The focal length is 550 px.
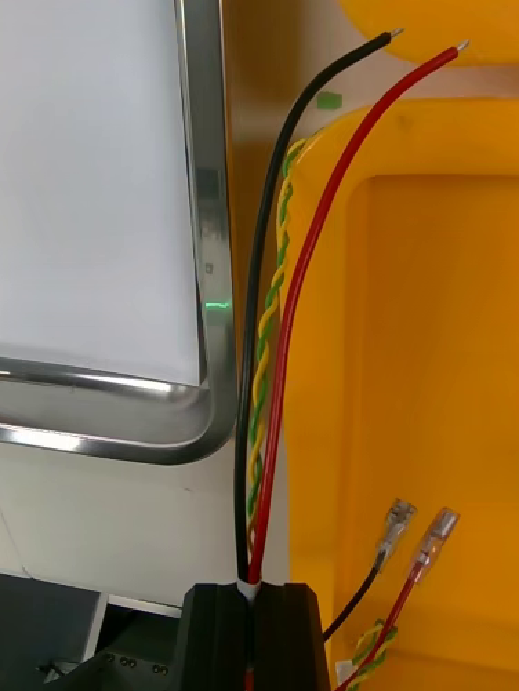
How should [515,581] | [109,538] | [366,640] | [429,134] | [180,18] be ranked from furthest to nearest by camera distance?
[109,538]
[366,640]
[515,581]
[180,18]
[429,134]

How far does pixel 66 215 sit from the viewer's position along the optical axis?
21.2 cm

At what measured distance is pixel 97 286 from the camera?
0.225 meters

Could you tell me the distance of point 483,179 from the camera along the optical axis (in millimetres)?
176

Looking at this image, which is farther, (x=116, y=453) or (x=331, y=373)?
(x=116, y=453)

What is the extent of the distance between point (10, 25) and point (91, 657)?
560mm

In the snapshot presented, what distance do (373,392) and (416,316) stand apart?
38 millimetres

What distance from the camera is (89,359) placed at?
0.246m

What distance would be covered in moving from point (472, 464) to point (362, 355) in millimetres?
69

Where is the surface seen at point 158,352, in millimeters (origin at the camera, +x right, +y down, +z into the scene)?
(-44, 3, 235)

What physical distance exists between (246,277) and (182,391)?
0.194 ft

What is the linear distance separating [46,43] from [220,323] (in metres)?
0.112

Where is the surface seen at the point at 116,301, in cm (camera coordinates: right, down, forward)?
(-6.0, -1.8, 22.7)

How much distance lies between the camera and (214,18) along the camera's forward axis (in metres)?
0.141

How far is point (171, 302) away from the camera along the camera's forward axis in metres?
0.221

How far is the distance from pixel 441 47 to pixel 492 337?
12.3cm

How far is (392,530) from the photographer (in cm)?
24.8

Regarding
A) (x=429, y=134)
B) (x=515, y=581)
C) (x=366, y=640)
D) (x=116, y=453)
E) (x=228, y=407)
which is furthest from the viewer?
(x=366, y=640)

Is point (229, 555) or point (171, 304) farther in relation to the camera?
point (229, 555)

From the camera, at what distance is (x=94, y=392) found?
9.62 inches

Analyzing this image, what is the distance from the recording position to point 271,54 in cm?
17.3

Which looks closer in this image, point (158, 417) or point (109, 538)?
point (158, 417)

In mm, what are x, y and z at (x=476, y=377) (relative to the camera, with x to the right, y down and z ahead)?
(83, 12, 210)
